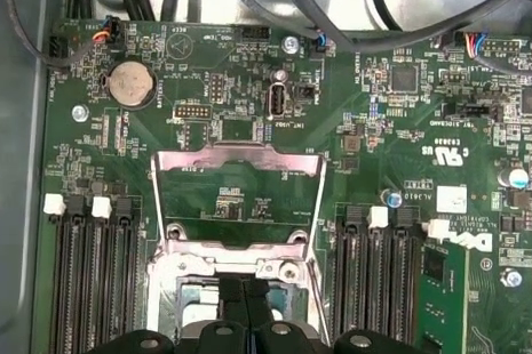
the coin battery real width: 22 mm
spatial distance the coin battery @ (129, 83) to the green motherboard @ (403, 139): 125 mm
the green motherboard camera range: 202 mm
